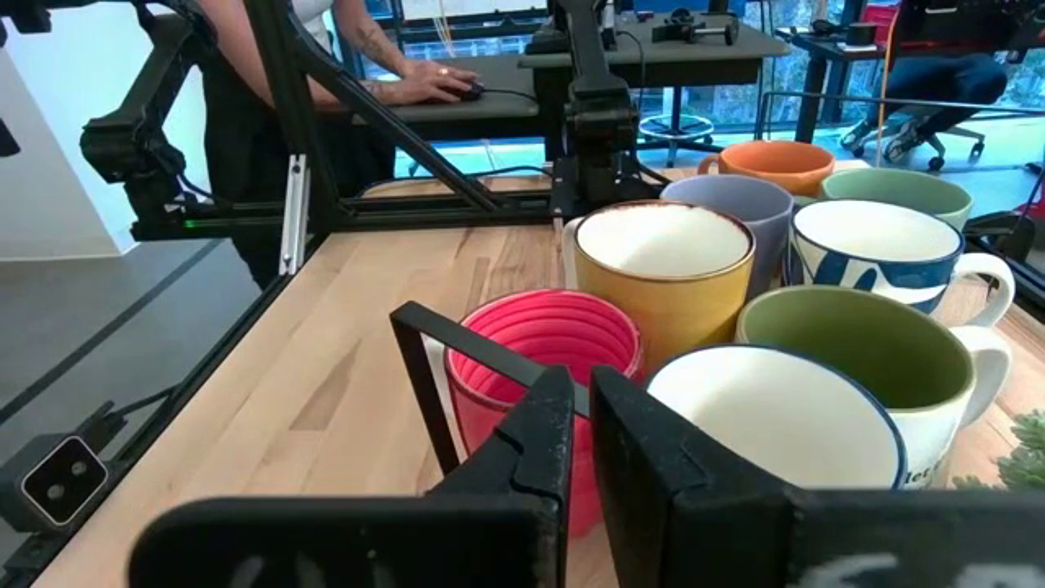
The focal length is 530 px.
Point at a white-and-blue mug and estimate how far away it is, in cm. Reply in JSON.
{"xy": [876, 247], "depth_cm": 28.8}
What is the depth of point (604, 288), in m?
0.26
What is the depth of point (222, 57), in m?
0.81
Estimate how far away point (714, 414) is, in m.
0.20
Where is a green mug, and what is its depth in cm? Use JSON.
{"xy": [905, 188], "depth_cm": 37.9}
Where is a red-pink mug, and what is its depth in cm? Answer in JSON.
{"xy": [560, 327], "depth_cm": 25.6}
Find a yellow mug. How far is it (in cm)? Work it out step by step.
Pixel: (658, 253)
Opposite edges: (604, 299), (754, 239)
Apparent size = √((754 − 604)² + (299 − 239)²) = 162 px
Physical size ≈ 8.4 cm
Distance from the camera = focal length × physical size / apparent size = 530 × 8.4 / 162 = 27.5 cm
